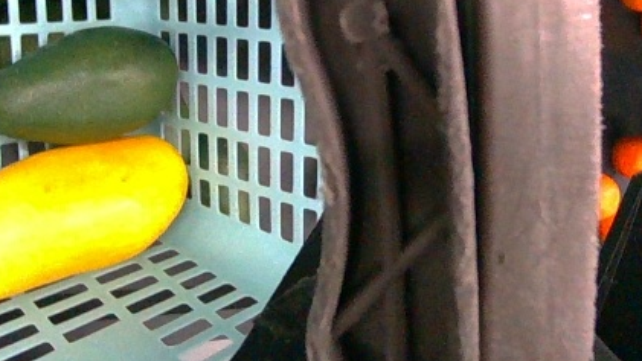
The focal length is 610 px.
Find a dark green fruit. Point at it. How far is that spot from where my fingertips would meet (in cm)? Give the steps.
Where the fingertips would meet: pixel (401, 224), depth ≈ 10.2 cm
Dark green fruit: pixel (96, 84), depth ≈ 28.4 cm
Forward = object depth - fingertip depth = 28.4 - 10.2 = 18.2 cm
Right of the fingertips ≈ -12.7 cm
Down from the fingertips ≈ -2.7 cm
Straight-line distance = sqrt(forward^2 + right^2 + down^2) = sqrt(18.2^2 + (-12.7)^2 + (-2.7)^2) = 22.4 cm
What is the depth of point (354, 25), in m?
0.072
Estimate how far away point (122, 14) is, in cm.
32.9
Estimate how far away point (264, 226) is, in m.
0.317
